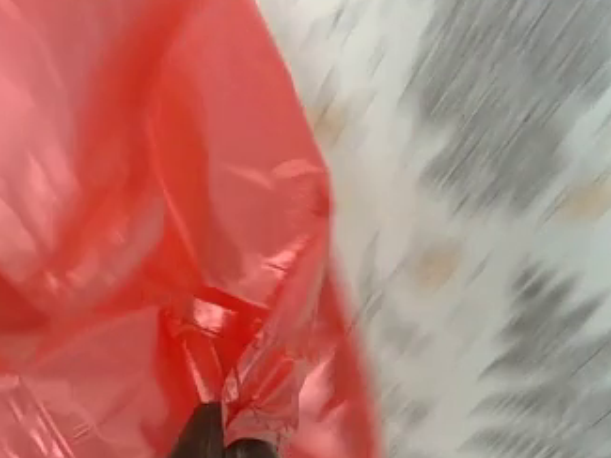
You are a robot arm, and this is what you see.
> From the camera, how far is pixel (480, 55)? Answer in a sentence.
The estimated depth of pixel (480, 55) from the camera is 26.4 cm.
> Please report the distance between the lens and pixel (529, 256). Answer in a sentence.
The camera is separated from pixel (529, 256) by 26.5 cm.
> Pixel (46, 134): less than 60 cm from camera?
Yes
